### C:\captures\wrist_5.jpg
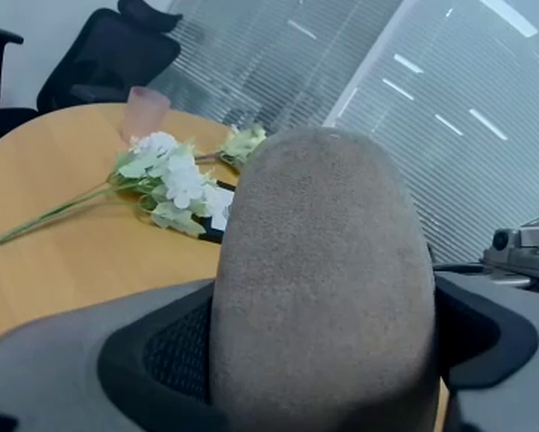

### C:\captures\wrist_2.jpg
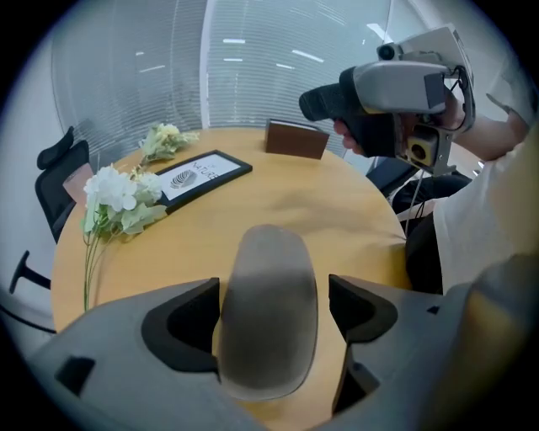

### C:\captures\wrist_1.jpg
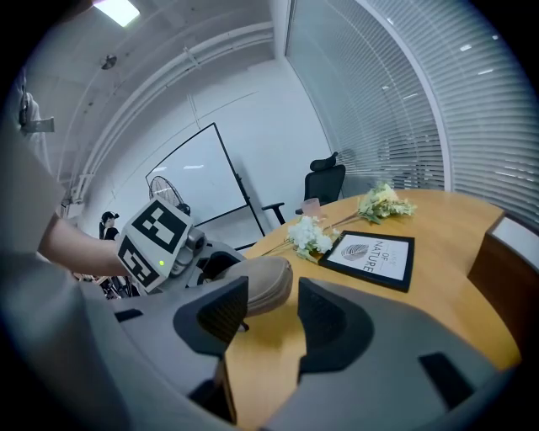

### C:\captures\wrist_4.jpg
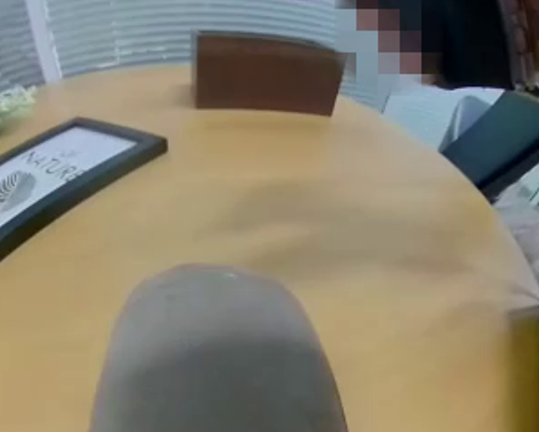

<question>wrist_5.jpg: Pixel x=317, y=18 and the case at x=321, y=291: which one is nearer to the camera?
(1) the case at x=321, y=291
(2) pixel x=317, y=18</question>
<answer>1</answer>
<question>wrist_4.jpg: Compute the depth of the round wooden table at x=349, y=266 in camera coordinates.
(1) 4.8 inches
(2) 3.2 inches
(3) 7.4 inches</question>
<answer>3</answer>
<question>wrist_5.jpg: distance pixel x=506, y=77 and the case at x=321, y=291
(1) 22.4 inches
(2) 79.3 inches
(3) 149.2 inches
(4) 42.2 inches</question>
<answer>4</answer>
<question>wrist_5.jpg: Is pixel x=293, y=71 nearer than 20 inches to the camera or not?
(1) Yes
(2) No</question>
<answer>2</answer>
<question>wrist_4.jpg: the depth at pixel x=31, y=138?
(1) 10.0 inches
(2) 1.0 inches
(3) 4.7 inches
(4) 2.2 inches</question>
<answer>1</answer>
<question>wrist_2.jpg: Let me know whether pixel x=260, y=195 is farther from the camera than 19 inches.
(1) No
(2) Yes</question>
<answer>1</answer>
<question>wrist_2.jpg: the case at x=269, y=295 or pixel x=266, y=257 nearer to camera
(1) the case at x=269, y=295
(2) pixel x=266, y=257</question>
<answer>1</answer>
